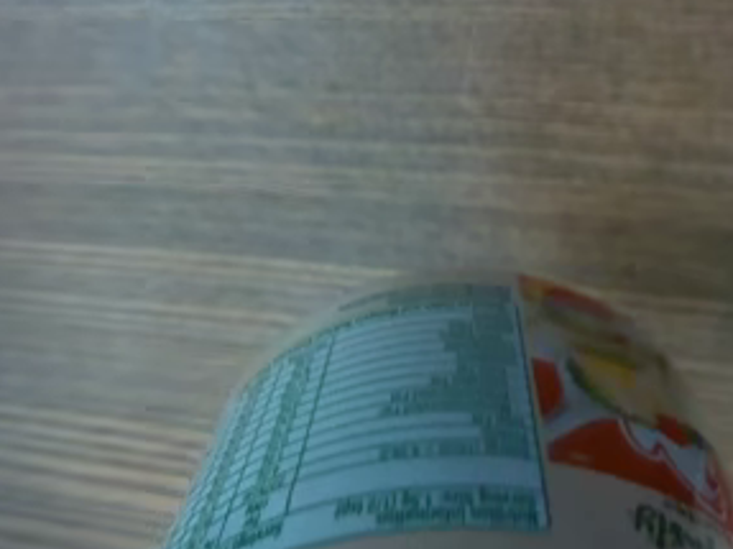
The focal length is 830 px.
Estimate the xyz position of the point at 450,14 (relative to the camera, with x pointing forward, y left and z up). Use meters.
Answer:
(0.138, -0.014, 0.043)

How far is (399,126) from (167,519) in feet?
0.422

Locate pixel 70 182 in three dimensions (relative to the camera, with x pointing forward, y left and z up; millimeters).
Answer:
(181, 61, 19)

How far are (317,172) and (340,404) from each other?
3.28 inches

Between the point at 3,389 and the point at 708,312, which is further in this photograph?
the point at 3,389

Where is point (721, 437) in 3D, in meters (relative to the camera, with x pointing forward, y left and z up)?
(0.154, -0.069, -0.032)

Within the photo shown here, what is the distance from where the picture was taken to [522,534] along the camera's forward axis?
0.064 metres

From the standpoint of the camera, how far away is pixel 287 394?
0.294 ft

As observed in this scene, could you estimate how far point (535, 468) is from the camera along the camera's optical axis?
70mm

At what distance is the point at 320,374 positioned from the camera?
9.0cm

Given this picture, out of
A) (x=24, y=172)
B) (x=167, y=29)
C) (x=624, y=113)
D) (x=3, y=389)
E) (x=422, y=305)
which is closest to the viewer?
(x=422, y=305)

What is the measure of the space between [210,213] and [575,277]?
2.91 inches

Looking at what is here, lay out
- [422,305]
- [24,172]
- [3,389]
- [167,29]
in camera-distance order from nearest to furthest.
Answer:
[422,305] < [167,29] < [24,172] < [3,389]

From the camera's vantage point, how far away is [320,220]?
164 mm

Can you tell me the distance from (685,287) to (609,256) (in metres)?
0.015

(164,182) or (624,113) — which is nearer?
(624,113)

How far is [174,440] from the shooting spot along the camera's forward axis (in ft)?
0.674

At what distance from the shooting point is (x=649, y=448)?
0.251 ft

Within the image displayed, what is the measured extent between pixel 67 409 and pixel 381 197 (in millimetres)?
107

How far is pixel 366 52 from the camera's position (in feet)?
0.478

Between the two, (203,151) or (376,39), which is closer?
(376,39)

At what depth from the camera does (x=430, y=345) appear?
0.287 feet

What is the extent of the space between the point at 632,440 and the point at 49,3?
13.8 centimetres
